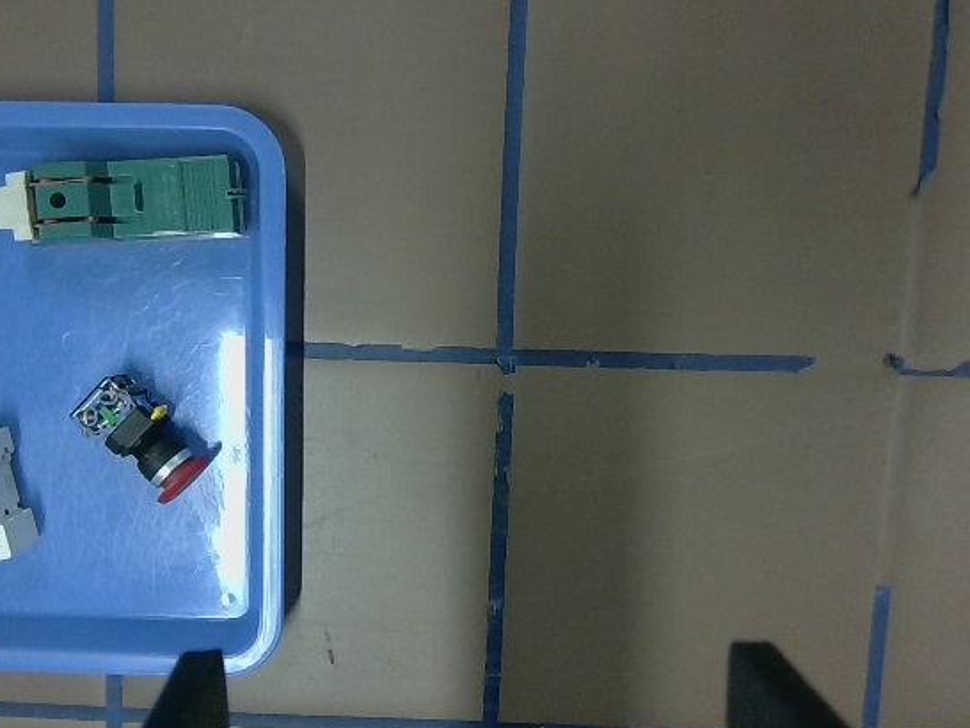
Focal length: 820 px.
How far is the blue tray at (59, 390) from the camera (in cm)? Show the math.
Physical size ≈ 33.4 cm
Edges: (59, 103), (59, 670)
Size in the image = 670 - 103 = 567 px
Distance from the camera = focal length · physical size / size in the image = 820 · 33.4 / 567 = 48.3 cm
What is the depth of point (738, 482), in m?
0.504
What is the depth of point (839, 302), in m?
0.490
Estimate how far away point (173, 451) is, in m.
0.478
